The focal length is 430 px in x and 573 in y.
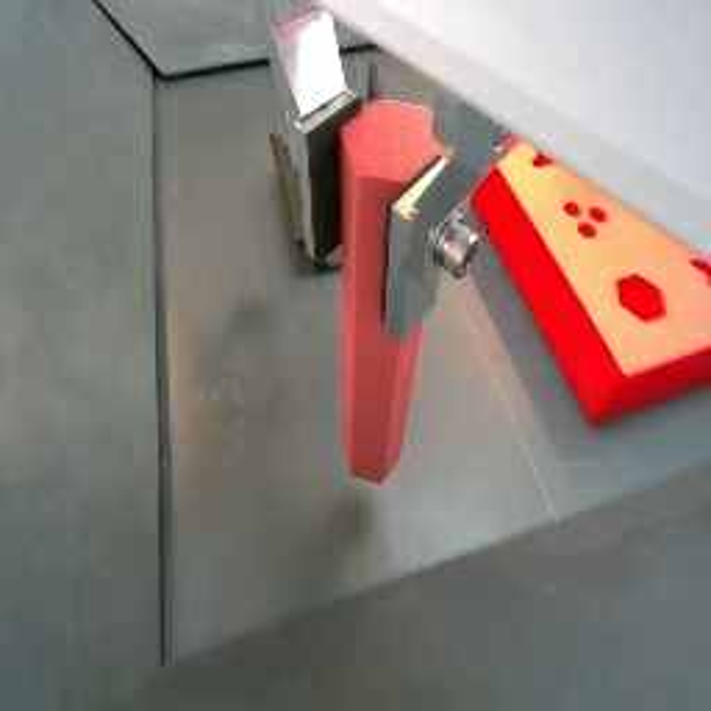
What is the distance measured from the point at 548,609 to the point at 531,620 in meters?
0.01

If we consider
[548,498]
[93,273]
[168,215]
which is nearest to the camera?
[548,498]

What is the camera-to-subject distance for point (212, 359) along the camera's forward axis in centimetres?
34.0

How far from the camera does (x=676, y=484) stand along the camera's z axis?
28.0 centimetres

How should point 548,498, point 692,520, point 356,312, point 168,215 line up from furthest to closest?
point 168,215 > point 548,498 > point 692,520 > point 356,312

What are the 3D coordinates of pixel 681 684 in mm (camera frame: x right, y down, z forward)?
(124, 92, 160)

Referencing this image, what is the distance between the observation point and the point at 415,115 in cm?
13.8

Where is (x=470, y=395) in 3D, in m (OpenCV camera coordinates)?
(0.093, 0.023, 0.326)

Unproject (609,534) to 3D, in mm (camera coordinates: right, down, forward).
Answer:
(152, 78, 248)

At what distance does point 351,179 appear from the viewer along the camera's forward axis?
127mm

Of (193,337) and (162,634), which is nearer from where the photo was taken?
(162,634)

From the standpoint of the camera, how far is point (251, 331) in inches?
13.89

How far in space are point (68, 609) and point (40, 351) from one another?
119 mm

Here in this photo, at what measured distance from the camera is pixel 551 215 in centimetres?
34.4

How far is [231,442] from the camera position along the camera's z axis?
1.009ft

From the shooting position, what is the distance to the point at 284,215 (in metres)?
0.42

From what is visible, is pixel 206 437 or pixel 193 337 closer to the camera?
pixel 206 437

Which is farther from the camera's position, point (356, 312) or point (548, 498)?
point (548, 498)

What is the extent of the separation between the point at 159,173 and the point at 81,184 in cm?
10.3

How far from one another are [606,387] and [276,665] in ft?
0.81

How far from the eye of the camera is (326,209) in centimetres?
14.3

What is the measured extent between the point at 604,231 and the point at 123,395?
0.37 metres

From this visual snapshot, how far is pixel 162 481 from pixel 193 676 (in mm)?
104
